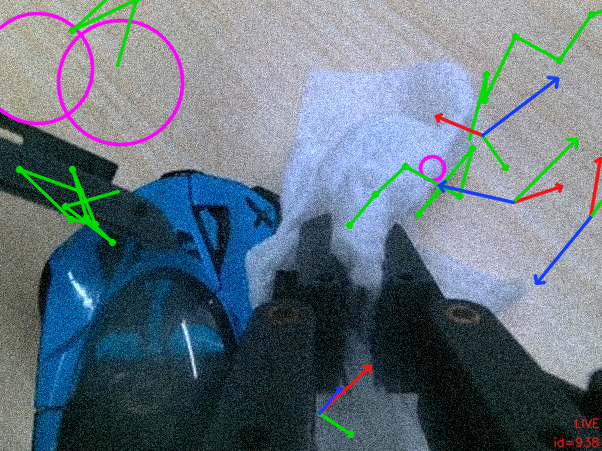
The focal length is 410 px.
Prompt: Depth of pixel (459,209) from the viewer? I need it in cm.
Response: 11.5

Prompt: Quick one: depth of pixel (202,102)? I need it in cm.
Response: 14.6

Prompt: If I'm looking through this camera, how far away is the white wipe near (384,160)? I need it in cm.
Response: 8.3

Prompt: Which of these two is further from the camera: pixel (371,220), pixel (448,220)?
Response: pixel (448,220)

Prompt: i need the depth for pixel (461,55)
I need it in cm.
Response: 12.9

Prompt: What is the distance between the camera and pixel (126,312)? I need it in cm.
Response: 10.1

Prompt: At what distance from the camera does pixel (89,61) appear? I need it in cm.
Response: 16.4

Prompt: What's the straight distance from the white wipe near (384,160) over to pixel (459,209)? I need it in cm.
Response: 4.4

